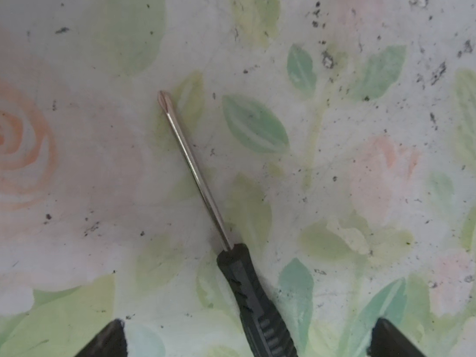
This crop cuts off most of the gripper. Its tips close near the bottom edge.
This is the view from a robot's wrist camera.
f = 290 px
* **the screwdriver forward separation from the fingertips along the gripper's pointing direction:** 0.03 m
